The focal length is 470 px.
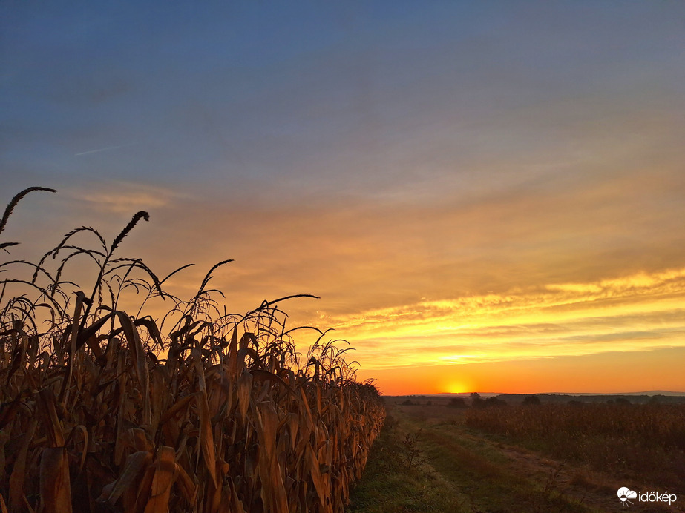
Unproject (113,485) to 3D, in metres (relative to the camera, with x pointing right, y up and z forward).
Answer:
(-1.02, -1.02, 2.09)

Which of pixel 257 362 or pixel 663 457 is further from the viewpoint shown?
pixel 663 457

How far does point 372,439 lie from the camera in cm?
1841

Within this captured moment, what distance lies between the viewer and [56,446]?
2.03m

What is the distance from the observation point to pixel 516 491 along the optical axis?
1193cm

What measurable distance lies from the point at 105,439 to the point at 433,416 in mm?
64680

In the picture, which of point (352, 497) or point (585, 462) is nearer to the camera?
point (352, 497)

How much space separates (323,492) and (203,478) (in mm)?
2202

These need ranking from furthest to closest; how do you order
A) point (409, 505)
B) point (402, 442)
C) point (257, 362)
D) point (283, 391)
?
point (402, 442) → point (409, 505) → point (283, 391) → point (257, 362)

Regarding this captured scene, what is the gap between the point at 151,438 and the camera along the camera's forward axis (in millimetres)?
2266

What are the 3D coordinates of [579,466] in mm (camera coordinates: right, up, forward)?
(8430, -7492, 16719)

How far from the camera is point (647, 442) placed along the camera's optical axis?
18500 millimetres

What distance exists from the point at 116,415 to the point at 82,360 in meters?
0.61

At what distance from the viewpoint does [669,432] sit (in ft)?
60.8

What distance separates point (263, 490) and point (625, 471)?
16305mm

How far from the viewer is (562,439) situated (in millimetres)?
21062

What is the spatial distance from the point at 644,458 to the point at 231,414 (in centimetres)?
1777

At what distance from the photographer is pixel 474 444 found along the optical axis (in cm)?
2370

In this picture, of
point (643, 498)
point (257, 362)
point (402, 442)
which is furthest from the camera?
point (402, 442)

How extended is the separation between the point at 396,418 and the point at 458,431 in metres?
19.4

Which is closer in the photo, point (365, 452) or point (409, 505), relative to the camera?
point (409, 505)

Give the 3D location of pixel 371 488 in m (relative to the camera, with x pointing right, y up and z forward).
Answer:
(0.66, -5.31, 10.71)

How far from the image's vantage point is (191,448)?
268 centimetres
